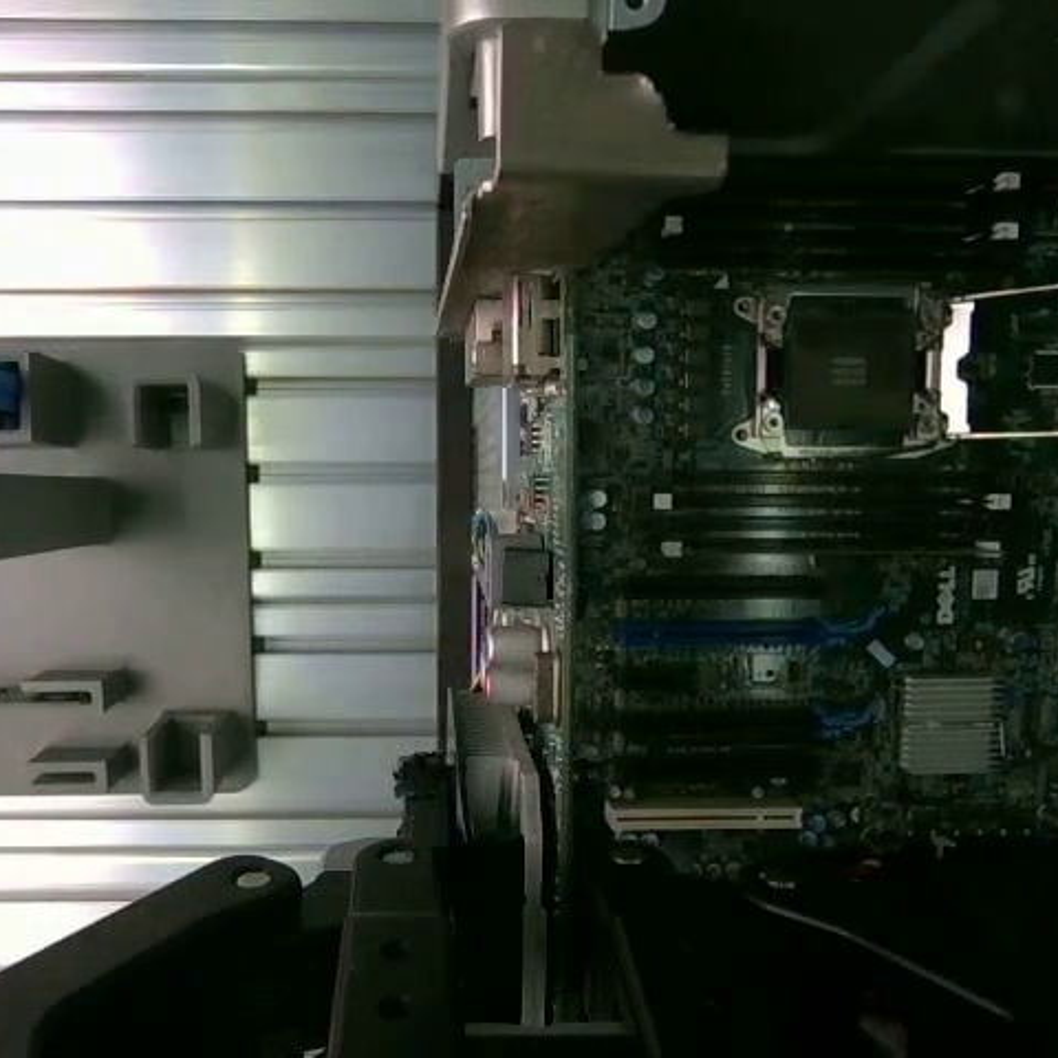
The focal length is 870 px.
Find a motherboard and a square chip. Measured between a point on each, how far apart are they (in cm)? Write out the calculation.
Motherboard: at (834, 472), depth ~ 38.3 cm
Square chip: at (849, 347), depth ~ 37.9 cm
Gap in the image plane ~ 5.5 cm
Depth gap = 38.3 - 37.9 = 0.4 cm
Total distance = sqrt(gap in the image plane**2 + depth gap**2) = sqrt(5.5**2 + 0.4**2) = 5.5 cm
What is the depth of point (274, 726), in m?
0.407
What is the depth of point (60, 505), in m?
0.335
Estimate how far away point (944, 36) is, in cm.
27.5
